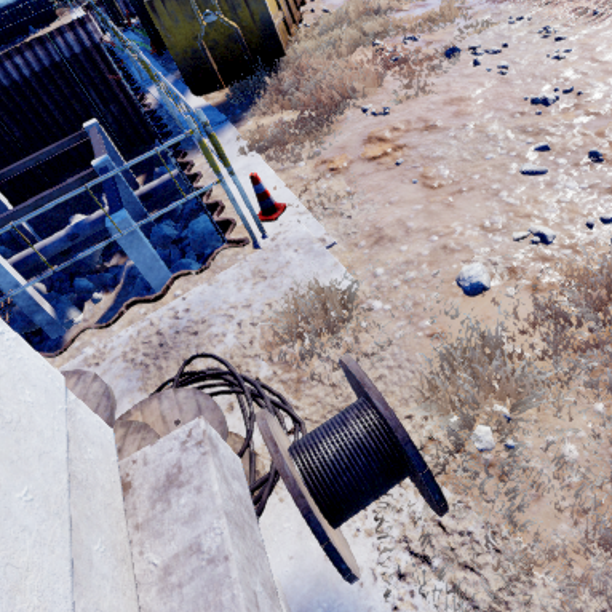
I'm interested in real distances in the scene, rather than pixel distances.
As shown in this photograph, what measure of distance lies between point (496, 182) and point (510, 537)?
2941 mm

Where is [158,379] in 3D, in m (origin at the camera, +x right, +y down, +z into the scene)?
(-1.14, 0.55, 4.20)

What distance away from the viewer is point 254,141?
666 centimetres

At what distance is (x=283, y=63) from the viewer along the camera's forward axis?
8070mm

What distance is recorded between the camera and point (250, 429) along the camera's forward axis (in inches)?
132

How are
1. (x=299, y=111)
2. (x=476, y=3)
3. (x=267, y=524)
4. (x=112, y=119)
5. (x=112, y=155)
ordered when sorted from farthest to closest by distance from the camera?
(x=112, y=119) → (x=112, y=155) → (x=476, y=3) → (x=299, y=111) → (x=267, y=524)

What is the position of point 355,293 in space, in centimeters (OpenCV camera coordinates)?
(39, -12, 390)

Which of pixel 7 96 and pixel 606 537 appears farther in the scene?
pixel 7 96

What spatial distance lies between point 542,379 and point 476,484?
66 centimetres

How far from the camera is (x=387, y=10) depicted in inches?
343

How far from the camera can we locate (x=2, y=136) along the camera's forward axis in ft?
80.4

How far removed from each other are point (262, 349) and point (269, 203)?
178cm

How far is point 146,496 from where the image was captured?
5.28ft

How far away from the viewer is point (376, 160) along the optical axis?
17.4ft

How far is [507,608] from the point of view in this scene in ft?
7.77

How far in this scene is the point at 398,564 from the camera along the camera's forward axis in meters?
2.62

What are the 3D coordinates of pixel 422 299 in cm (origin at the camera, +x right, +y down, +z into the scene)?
(85, -6, 366)

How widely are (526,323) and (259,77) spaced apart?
6517 mm

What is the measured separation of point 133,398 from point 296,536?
1842 mm

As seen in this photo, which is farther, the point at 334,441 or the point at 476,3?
the point at 476,3

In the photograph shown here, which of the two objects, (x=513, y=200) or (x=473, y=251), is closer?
(x=473, y=251)

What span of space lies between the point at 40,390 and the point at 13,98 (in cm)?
2766

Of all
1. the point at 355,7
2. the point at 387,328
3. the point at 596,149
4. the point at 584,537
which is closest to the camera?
the point at 584,537
